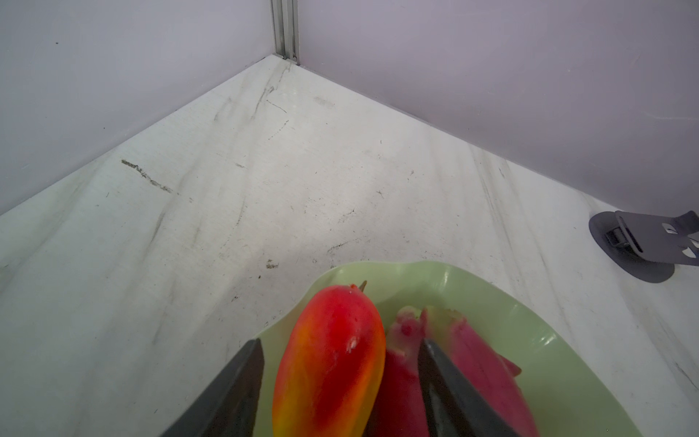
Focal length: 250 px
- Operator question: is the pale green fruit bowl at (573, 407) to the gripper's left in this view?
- no
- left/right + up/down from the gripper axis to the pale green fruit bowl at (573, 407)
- 133 mm to the right, 67 mm down
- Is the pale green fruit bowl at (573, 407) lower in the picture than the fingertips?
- yes
